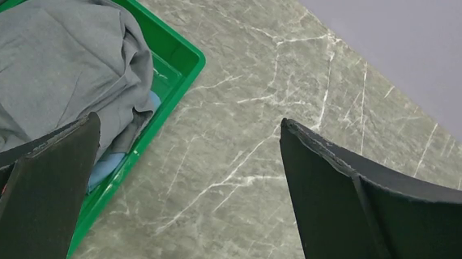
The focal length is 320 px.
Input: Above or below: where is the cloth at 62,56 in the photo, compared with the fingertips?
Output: Above
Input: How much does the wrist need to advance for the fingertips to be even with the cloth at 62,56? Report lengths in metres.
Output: 0.152 metres
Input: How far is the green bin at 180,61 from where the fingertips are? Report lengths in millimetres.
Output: 357 millimetres
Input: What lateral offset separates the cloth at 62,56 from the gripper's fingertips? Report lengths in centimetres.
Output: Left 14.2 centimetres
